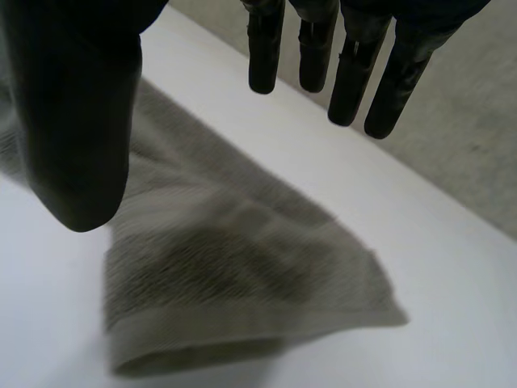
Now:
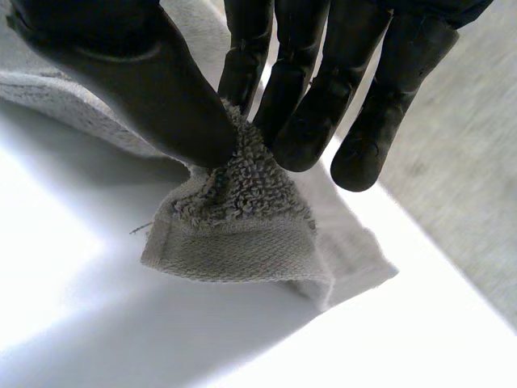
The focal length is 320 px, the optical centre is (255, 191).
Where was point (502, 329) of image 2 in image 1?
[471, 218]
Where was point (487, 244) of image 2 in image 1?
[448, 155]
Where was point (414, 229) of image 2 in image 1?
[389, 158]
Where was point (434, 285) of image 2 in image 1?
[410, 196]
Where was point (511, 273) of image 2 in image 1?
[471, 173]
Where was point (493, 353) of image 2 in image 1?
[464, 235]
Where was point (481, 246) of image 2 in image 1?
[444, 158]
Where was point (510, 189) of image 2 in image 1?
[455, 106]
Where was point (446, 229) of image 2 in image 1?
[414, 152]
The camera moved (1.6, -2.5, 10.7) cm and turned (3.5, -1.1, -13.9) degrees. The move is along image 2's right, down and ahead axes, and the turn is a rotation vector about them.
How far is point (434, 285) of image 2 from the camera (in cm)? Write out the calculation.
Match in image 1: (410, 196)
Lens distortion: small
With the camera's turn undone = (410, 196) rotated by (-3.5, 1.1, 13.9) degrees = (410, 254)
Shift in y = 254 - 285 = -31 px
Pixels from centre = 254 - 191 = 63 px
Depth = (focal length * move down - pixels from centre * move ahead) / shift = (320 * (-2.5) - 63 * 10.7) / (-31) = (-800 - 674.1) / (-31) = -1474.1 / (-31) = 47.6 cm
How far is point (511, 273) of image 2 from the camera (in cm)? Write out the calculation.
Match in image 1: (471, 173)
Lens distortion: small
With the camera's turn undone = (471, 173) rotated by (-3.5, 1.1, 13.9) degrees = (476, 246)
Shift in x = 476 - 511 = -35 px
Pixels from centre = 476 - 255 = 221 px
Depth = (focal length * move right - pixels from centre * move ahead) / shift = (320 * 1.6 - 221 * 10.7) / (-35) = (512 - 2364.7) / (-35) = -1852.7 / (-35) = 52.9 cm
